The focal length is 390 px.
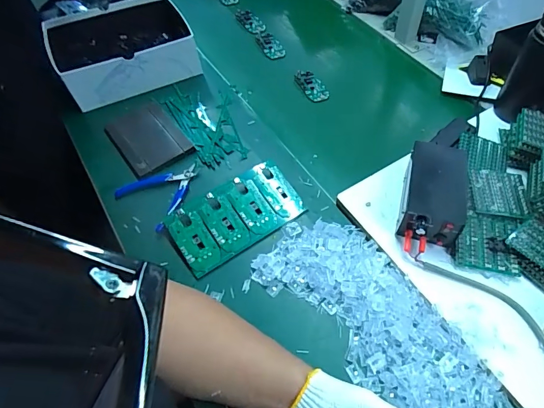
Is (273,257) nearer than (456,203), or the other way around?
(456,203)

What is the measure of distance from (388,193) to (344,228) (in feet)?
0.294

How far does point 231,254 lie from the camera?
56.4 cm

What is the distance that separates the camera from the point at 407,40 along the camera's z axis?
2.810 feet

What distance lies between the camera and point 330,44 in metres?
0.894

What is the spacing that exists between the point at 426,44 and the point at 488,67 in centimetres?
16.2

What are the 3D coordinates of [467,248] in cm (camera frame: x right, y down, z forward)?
(27.7, 6.3, 52.5)

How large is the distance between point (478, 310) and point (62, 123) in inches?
27.36

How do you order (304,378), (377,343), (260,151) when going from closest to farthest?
(304,378) < (377,343) < (260,151)

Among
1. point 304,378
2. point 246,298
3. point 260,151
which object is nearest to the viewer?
point 304,378

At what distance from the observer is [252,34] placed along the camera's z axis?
2.804 ft

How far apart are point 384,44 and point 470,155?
400 mm

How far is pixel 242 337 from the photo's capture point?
45.2 centimetres

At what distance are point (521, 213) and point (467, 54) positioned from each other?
0.425m

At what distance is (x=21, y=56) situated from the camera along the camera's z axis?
639 mm

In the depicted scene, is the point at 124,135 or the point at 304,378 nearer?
the point at 304,378

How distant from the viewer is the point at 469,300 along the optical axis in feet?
1.625

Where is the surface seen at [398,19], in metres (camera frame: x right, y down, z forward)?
(0.293, -0.427, 0.839)

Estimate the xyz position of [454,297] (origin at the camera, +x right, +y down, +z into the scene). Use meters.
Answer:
(0.242, 0.124, 0.499)

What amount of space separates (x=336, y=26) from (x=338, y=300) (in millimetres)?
687

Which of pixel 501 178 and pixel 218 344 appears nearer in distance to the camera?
pixel 218 344

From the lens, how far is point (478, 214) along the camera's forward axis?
0.549 metres

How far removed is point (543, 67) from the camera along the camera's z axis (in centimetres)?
58.9
